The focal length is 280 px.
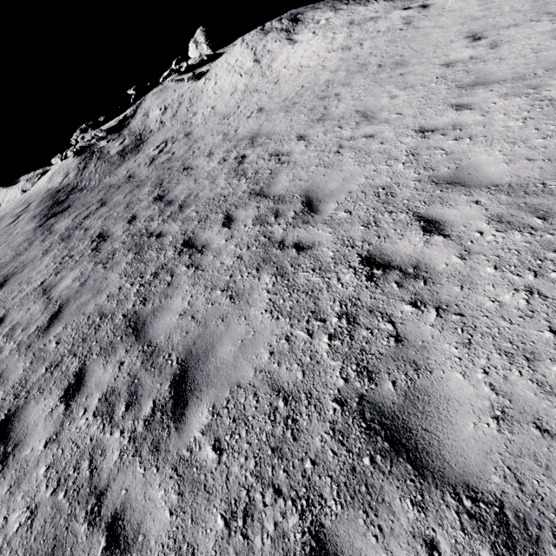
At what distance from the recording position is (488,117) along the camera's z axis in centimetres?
555

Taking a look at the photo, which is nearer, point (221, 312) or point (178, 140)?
point (221, 312)

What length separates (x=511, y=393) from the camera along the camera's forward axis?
240cm

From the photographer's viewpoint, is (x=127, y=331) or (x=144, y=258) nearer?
(x=127, y=331)

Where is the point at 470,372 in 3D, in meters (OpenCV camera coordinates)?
(1.81, 0.89, 2.61)

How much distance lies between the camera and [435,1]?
13789 mm

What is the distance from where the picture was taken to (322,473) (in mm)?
2436

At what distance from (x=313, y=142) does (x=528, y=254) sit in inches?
247

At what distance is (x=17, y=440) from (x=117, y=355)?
5.02ft

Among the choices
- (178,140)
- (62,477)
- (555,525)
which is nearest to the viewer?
(555,525)

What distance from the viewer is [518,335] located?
269cm

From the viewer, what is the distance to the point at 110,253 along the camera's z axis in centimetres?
728

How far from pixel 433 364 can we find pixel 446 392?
0.28 m

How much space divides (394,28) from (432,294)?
52.8 ft

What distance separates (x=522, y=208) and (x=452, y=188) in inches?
41.1

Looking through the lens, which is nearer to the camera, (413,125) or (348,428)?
(348,428)

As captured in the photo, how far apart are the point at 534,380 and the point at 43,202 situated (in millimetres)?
19643

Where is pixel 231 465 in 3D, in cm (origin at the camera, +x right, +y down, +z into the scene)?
(-45, 182, 271)

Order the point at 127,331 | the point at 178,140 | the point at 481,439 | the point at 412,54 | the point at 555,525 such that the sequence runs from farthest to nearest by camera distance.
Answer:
the point at 178,140 > the point at 412,54 > the point at 127,331 > the point at 481,439 > the point at 555,525

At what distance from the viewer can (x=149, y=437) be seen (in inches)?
125

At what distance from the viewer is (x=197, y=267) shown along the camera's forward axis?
5445 millimetres

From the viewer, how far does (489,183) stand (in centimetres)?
430

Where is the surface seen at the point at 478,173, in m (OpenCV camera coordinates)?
(3.29, -1.72, 4.56)
